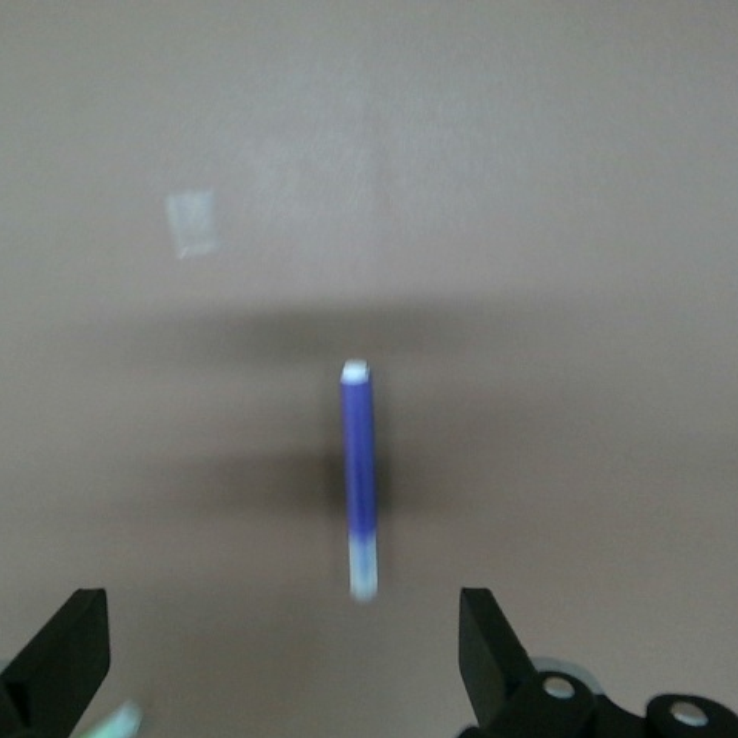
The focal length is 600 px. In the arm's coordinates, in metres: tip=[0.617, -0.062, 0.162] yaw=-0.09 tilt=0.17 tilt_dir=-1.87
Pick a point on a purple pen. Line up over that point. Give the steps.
Purple pen: pixel (356, 384)
Spot straight below the gripper: (314, 411)
Error right in the picture ≈ 0.024 m
Error up in the picture ≈ 0.017 m
Picture right, in the arm's axes = (cos(yaw), sin(yaw)) = (cos(-0.09), sin(-0.09)) = (0.996, -0.090)
Picture up, in the arm's axes = (-sin(yaw), cos(yaw)) = (0.090, 0.996)
Move = error right × picture right + error up × picture up = 0.024 × (0.996, -0.090) + 0.017 × (0.090, 0.996) = (0.025, 0.015) m
New position = tip + move = (0.617, -0.062) + (0.025, 0.015) = (0.642, -0.047) m
Distance to move = √(0.025² + 0.015²) = 0.029 m
Lined up already (within 0.02 m)? 0.029 ≥ 0.02, so no
